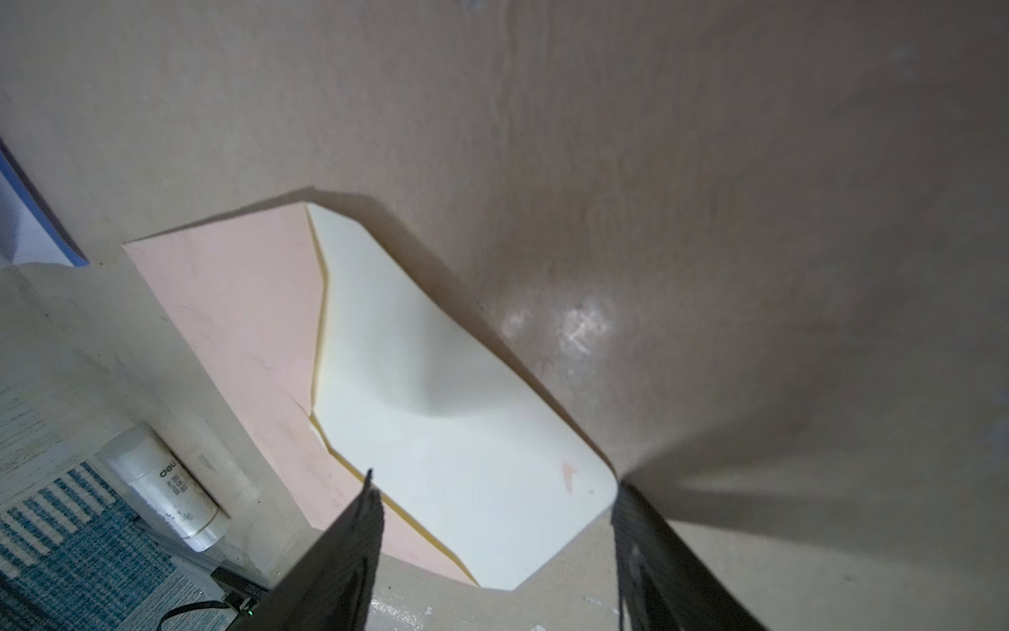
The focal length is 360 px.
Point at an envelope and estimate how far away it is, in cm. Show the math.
Pixel: (355, 382)
Opposite edges: (189, 227), (536, 569)
Size in pixels = √((536 − 189)² + (569 − 227)²) = 487 px
Physical size ≈ 16.2 cm
Depth = focal length × physical size ÷ size in pixels = 360 × 16.2 ÷ 487 = 12.0 cm
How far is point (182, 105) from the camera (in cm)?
9.1
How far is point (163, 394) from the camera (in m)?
0.202
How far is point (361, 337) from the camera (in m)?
0.107
